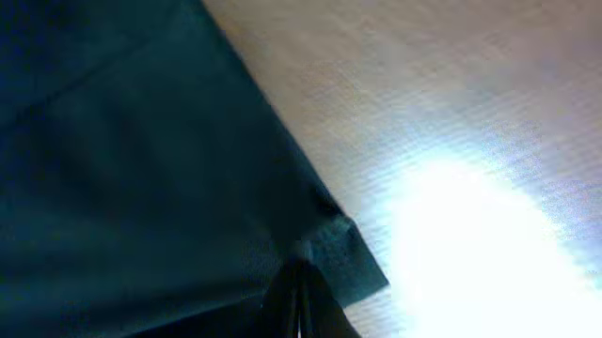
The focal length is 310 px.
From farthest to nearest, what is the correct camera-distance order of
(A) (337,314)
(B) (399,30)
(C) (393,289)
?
(C) (393,289) → (B) (399,30) → (A) (337,314)

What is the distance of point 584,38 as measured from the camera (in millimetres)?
86

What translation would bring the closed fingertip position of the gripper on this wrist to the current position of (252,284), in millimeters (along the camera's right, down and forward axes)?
(-17, 8, 18)

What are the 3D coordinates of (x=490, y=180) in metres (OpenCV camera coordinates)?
(0.061, 0.004, 0.095)

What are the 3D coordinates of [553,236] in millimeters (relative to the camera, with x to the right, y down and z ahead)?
(86, 23, 102)

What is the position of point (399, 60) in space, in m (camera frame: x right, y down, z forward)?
(0.028, -0.030, 0.085)

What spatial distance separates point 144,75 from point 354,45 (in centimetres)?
7.0

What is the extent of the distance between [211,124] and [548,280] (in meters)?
0.130

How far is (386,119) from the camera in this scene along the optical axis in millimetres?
89

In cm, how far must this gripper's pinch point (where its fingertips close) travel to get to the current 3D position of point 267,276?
2.0

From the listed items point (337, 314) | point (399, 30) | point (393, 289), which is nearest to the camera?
point (337, 314)

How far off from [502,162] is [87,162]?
0.463 ft

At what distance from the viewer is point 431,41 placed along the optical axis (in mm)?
84

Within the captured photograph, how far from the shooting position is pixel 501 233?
0.330 ft

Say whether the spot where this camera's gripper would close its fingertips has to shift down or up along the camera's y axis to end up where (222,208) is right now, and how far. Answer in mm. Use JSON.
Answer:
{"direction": "up", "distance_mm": 20}

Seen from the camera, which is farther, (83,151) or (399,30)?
(83,151)

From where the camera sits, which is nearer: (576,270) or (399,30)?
(399,30)

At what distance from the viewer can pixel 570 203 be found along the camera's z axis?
99 millimetres

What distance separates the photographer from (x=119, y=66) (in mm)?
102

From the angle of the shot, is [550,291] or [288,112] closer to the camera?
[288,112]

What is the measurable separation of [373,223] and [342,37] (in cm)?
5.7

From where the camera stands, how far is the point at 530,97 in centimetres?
8.9

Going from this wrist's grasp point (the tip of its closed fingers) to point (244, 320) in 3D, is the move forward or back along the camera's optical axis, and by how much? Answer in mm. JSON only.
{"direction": "forward", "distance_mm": 21}

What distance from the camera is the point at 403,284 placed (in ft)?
0.341

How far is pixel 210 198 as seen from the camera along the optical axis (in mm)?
109

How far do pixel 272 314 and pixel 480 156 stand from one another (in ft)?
0.251
